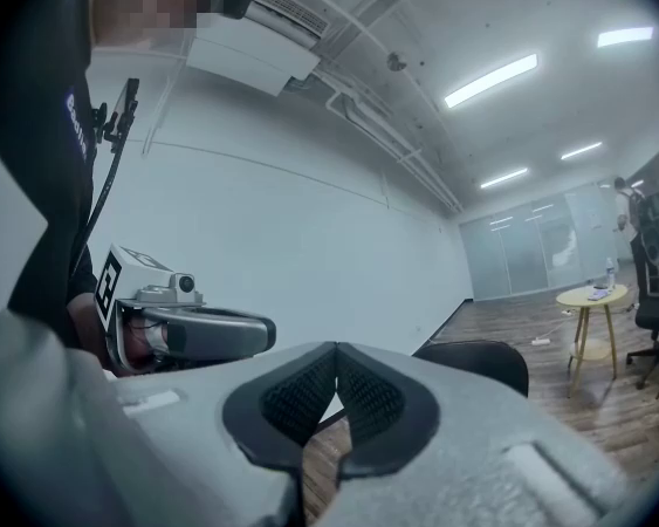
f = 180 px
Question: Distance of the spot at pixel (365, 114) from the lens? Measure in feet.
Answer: The camera depth at the spot at pixel (365, 114) is 4.5 ft.

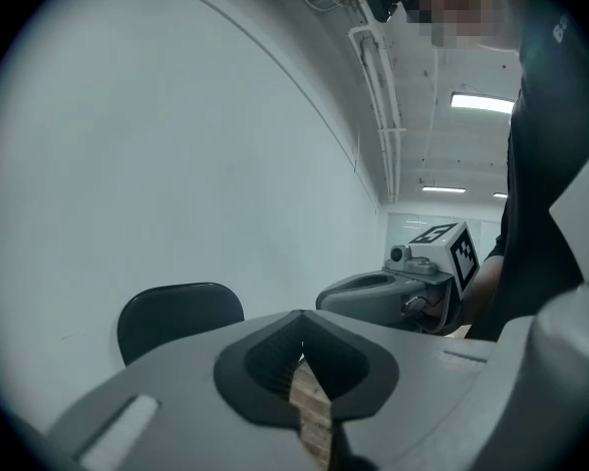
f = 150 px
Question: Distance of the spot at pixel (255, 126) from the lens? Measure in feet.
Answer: The camera depth at the spot at pixel (255, 126) is 2.0 ft.

